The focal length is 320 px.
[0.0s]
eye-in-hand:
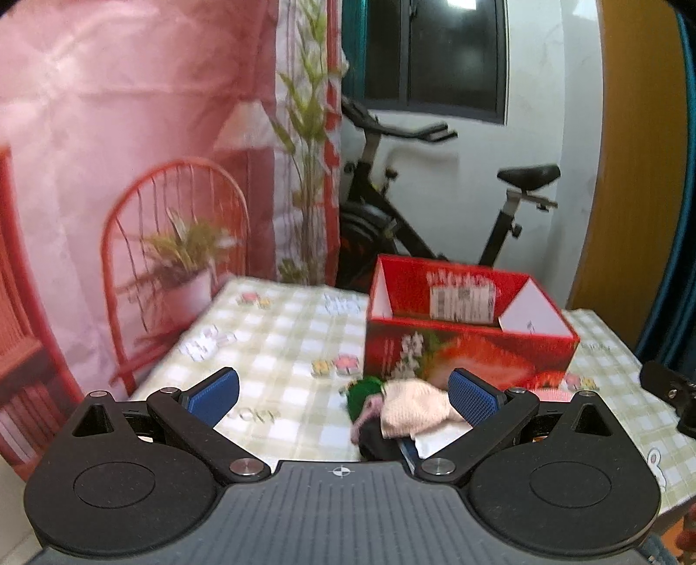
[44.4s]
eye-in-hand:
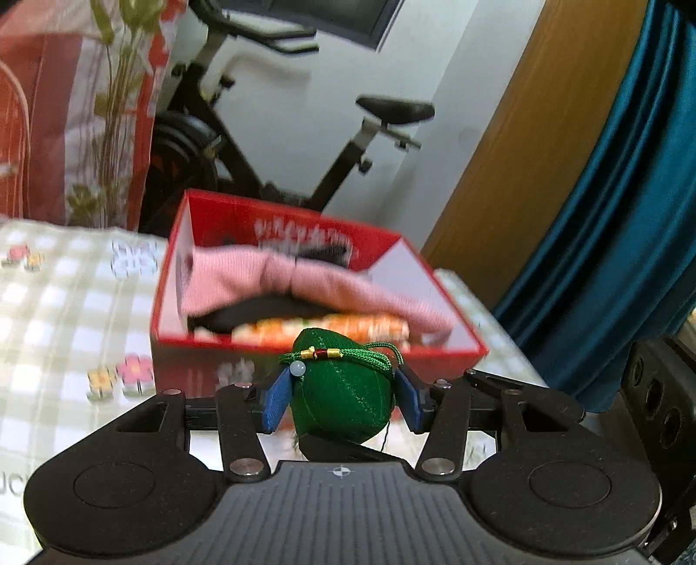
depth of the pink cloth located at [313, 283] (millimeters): 339
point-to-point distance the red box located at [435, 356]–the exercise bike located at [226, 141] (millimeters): 972
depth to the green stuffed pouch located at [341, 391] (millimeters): 134
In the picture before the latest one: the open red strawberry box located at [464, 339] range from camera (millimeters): 392
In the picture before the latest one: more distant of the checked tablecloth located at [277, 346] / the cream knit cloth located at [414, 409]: checked tablecloth
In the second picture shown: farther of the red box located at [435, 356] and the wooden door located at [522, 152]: wooden door
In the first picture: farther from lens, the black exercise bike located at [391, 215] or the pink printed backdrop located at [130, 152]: black exercise bike
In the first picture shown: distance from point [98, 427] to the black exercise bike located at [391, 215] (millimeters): 1291
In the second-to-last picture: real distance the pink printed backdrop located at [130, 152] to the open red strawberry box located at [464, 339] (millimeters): 597
